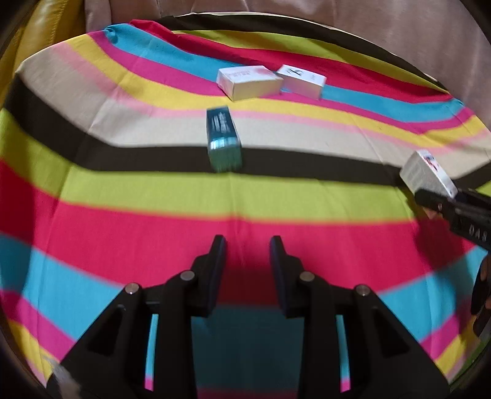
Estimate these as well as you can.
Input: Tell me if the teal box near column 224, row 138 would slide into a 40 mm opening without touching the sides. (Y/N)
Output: Y
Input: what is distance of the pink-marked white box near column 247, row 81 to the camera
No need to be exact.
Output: 243 mm
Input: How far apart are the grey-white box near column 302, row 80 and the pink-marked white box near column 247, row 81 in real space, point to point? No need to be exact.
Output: 100 mm
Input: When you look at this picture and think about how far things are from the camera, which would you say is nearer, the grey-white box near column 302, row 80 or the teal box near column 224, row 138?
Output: the teal box
